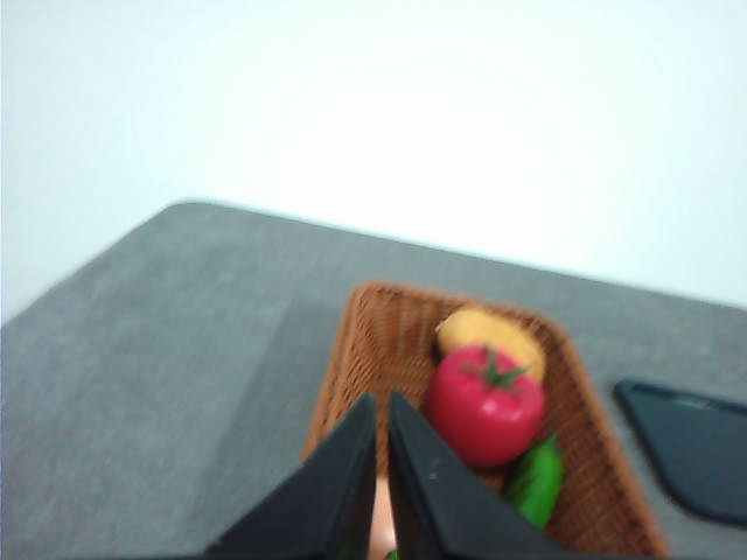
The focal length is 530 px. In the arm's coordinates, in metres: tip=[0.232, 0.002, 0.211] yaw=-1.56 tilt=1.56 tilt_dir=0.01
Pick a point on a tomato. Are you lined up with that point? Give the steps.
Tomato: at (484, 404)
Spot straight below the gripper: below the picture
Gap right in the picture ≈ 0.089 m
Gap up in the picture ≈ 0.195 m
Picture right, in the arm's axes = (cos(yaw), sin(yaw)) = (cos(-1.56), sin(-1.56)) = (0.011, -1.000)
Picture up, in the arm's axes = (-sin(yaw), cos(yaw)) = (1.000, 0.011)
Move = gap right × picture right + gap up × picture up = 0.089 × (0.011, -1.000) + 0.195 × (1.000, 0.011) = (0.196, -0.087) m
Goal = tip + move = (0.232, 0.002) + (0.196, -0.087) = (0.428, -0.085) m
Length of the move = √(0.196² + (-0.087)²) = 0.214 m
Lined up (within 0.02 m)? 0.214 ≥ 0.02, so no
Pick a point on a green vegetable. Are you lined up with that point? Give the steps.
Green vegetable: at (536, 481)
Spot straight below the gripper: below the picture
Gap right in the picture ≈ 0.124 m
Gap up in the picture ≈ 0.165 m
Picture right, in the arm's axes = (cos(yaw), sin(yaw)) = (cos(-1.56), sin(-1.56)) = (0.011, -1.000)
Picture up, in the arm's axes = (-sin(yaw), cos(yaw)) = (1.000, 0.011)
Move = gap right × picture right + gap up × picture up = 0.124 × (0.011, -1.000) + 0.165 × (1.000, 0.011) = (0.166, -0.122) m
Goal = tip + move = (0.232, 0.002) + (0.166, -0.122) = (0.398, -0.120) m
Length of the move = √(0.166² + (-0.122)²) = 0.206 m
Lined up (within 0.02 m)? 0.206 ≥ 0.02, so no
